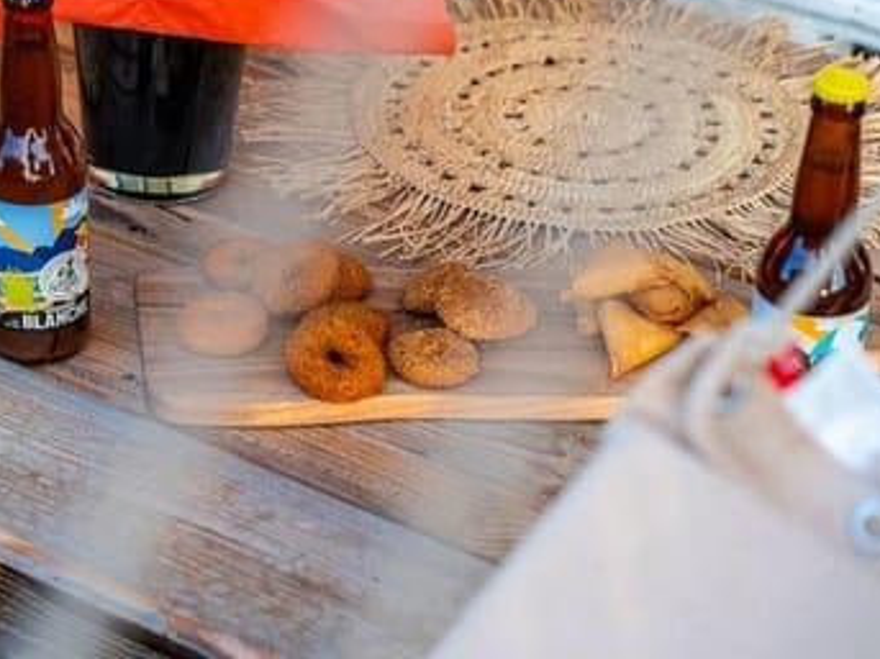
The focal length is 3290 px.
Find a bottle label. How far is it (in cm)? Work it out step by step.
Position in the image: (34, 262)
Opposite edges: (32, 206), (37, 329)
Apparent span = sqrt((37 - 32)**2 + (329 - 206)**2) = 123 px
Actual span ~ 6.8 cm
Distance = focal length * actual span / apparent span = 3290 * 6.8 / 123 = 181.9 cm
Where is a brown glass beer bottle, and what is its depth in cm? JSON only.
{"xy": [34, 191], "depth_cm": 180.7}
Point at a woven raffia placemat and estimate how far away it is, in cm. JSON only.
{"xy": [563, 129], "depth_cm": 210.7}
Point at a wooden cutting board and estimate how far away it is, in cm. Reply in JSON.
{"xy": [483, 398], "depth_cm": 182.8}
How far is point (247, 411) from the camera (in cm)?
181.5
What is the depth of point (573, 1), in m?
2.284
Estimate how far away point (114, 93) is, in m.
2.005
